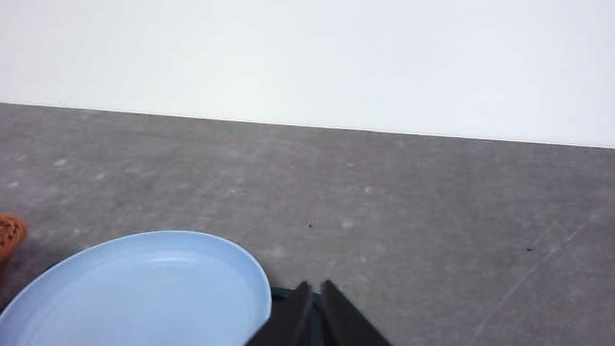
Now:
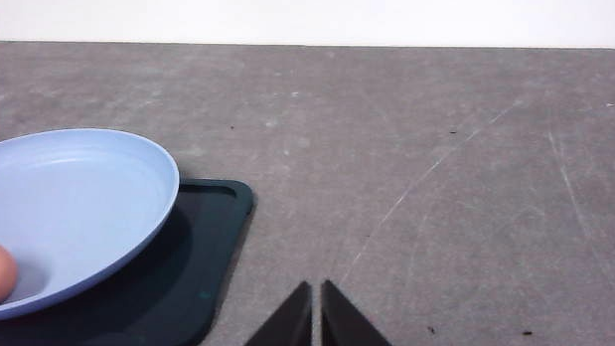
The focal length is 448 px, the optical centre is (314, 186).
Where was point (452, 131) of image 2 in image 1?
[528, 248]
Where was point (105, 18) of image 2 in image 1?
[193, 97]
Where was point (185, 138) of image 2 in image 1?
[267, 236]
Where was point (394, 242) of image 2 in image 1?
out of view
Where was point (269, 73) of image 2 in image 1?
[342, 163]
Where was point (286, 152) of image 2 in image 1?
[363, 260]
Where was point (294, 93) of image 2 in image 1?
[367, 189]
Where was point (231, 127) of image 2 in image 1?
[310, 226]
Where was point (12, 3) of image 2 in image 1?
[111, 79]
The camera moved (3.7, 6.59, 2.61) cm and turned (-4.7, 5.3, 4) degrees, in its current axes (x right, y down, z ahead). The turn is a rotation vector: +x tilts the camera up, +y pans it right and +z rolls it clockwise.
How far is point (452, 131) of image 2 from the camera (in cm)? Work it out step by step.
Same point in image 1: (528, 248)
Lens distortion: small
Without the rotation = (528, 248) rotated by (4.7, -5.3, -4) degrees = (480, 196)
Disparity in y = 196 − 131 = 65 px
Pixels from centre = 196 − 186 = 10 px
Depth = (focal length × move down − pixels from centre × move ahead) ÷ disparity = (448 × 6.59 − 10 × 2.61) ÷ 65 = (2952.32 − 26.1) ÷ 65 = 2926.22 ÷ 65 = 45.0 cm
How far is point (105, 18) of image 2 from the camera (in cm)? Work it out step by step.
Same point in image 1: (193, 97)
Lens distortion: small
Without the rotation = (193, 97) rotated by (4.7, -5.3, -4) degrees = (137, 65)
Disparity in y = 65 − 18 = 47 px
Pixels from centre = 65 − 186 = -121 px
Depth = (focal length × move down − pixels from centre × move ahead) ÷ disparity = (448 × 6.59 − (-121) × 2.61) ÷ 47 = (2952.32 − (-315.81)) ÷ 47 = 3268.13 ÷ 47 = 69.5 cm
